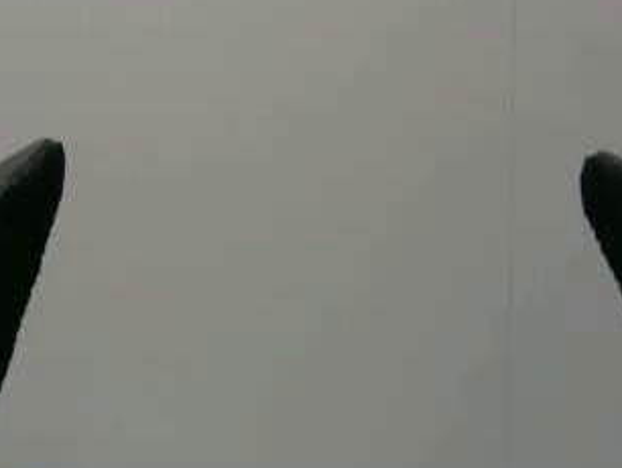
Check whether the distance from the camera to pixel column 200, row 180 is below 0.5 meters. Answer yes or no.
No.
pixel column 328, row 190 further than 0.6 meters from cam
Answer yes or no.
Yes.
How far does the camera sit from pixel column 564, row 318 in meters? Round it. Just the number.
0.87
Estimate depth: pixel column 572, row 320. Answer in meters. Round it. Just the number.
0.87
Determine the distance from pixel column 238, row 222 to pixel column 200, row 180. Answer in meters. Round it. Just the number.
0.07
Is distance camera to pixel column 238, row 222 smaller than 2 meters? Answer yes or no.
Yes.
Would you say pixel column 476, row 422 lies more than 0.4 meters from where the camera is? Answer yes or no.
Yes.
